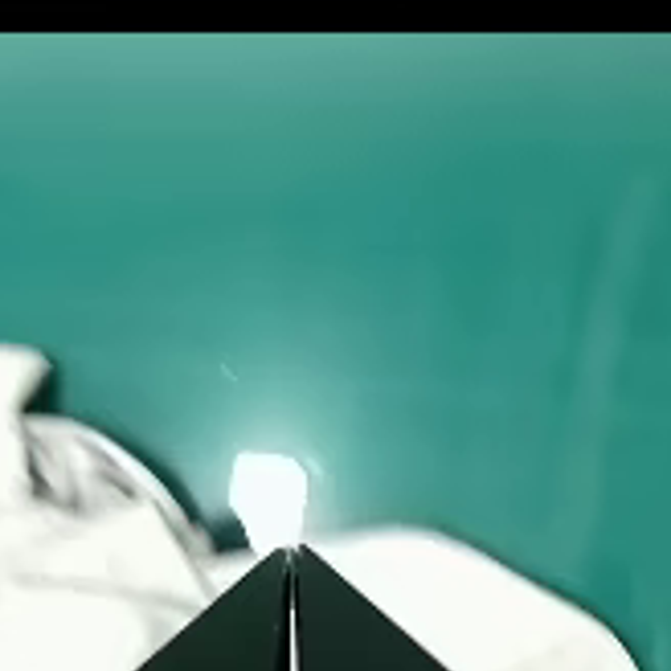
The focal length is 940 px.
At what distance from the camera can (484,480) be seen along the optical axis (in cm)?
43.9

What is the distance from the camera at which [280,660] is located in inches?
5.22

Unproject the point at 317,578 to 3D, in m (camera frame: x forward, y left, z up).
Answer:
(0.145, 0.003, -0.038)

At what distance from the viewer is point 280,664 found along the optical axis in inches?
5.23

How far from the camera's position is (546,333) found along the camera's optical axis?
1.473 feet

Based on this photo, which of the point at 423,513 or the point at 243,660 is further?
the point at 423,513

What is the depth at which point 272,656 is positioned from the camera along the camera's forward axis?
125 mm

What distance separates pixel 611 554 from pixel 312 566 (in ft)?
0.985

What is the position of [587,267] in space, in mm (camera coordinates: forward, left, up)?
(452, -115, 30)

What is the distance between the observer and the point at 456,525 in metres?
0.436

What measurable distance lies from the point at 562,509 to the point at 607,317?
9.0cm

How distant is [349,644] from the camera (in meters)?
0.120

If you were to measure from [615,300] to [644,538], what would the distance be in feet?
0.354

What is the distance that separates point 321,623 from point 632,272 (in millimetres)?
355

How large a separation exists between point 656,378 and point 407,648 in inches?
13.48

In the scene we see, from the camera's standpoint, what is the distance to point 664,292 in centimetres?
44.3

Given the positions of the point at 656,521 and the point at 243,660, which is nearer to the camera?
the point at 243,660

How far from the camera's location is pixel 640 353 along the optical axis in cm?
43.8

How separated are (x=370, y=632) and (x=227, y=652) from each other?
0.066 feet

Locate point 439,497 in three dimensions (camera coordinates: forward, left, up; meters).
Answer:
(0.441, -0.049, -0.076)
